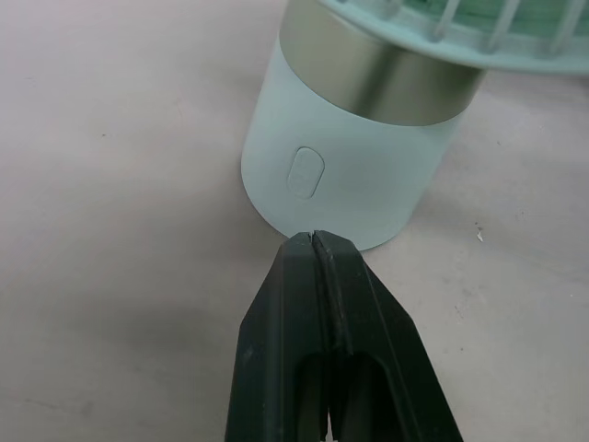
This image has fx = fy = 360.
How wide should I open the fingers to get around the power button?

approximately 10 millimeters

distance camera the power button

approximately 120 millimeters

